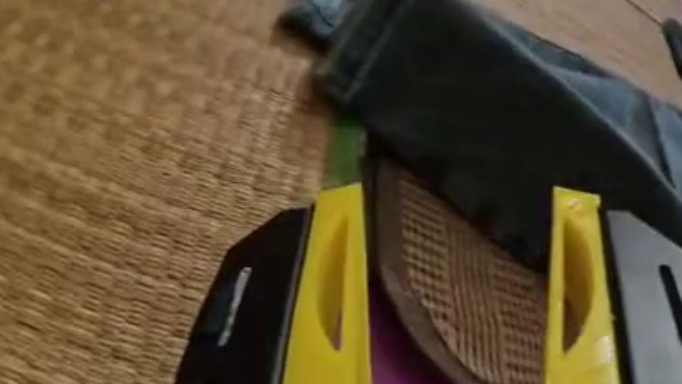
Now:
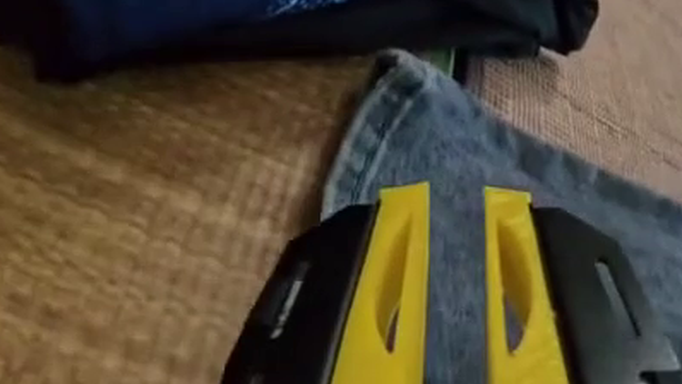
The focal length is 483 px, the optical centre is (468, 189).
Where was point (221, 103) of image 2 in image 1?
out of view
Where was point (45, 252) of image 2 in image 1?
out of view
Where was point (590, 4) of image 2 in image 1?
out of view
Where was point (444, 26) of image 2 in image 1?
out of view
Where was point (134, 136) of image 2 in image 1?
out of view
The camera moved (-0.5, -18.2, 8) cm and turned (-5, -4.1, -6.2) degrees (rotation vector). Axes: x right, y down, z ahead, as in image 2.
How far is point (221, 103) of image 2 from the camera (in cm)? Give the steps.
Match in image 1: out of view, so can't triangulate
Depth by eye ≈ 20.0 cm
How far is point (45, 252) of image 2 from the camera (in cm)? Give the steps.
Match in image 1: out of view, so can't triangulate
Depth by eye ≈ 13.2 cm
